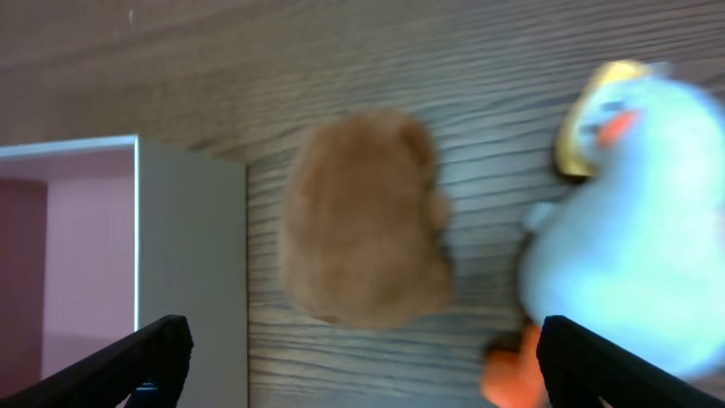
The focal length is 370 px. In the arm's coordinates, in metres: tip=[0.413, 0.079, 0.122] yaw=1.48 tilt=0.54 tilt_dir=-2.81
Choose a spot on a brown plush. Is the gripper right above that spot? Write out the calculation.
Brown plush: at (364, 265)
Spot straight below the gripper: (393, 295)
Gap right in the picture ≈ -0.010 m
Gap up in the picture ≈ 0.013 m
Picture right, in the arm's axes = (cos(yaw), sin(yaw)) = (cos(1.48), sin(1.48)) = (0.091, 0.996)
Picture up, in the arm's axes = (-sin(yaw), cos(yaw)) = (-0.996, 0.091)
Move = gap right × picture right + gap up × picture up = -0.010 × (0.091, 0.996) + 0.013 × (-0.996, 0.091) = (-0.014, -0.009) m
Target = tip + move = (0.413, 0.079) + (-0.014, -0.009) = (0.399, 0.070) m
Distance to move = √((-0.014)² + (-0.009)²) = 0.017 m
Lined up (within 0.02 m)? 0.017 < 0.02, so yes
